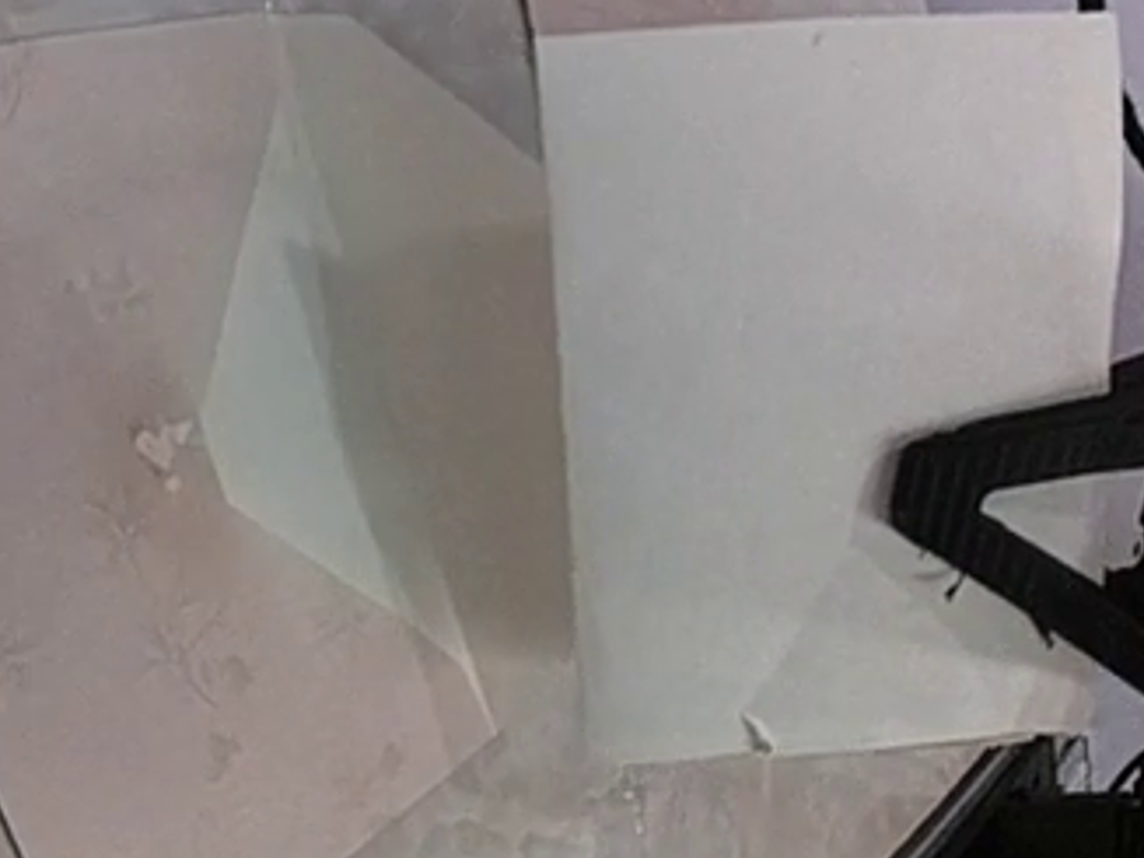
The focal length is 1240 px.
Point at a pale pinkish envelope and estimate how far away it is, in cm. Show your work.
Pixel: (155, 278)
Edges: (110, 32), (367, 835)
Size in the image = √((367 − 110)² + (835 − 32)²) = 843 px
Actual size ≈ 16.0 cm
Distance from the camera = focal length × actual size ÷ size in the image = 1240 × 16.0 ÷ 843 = 23.5 cm
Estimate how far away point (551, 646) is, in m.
0.28
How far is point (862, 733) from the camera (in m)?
0.21
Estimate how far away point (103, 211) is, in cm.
21.0
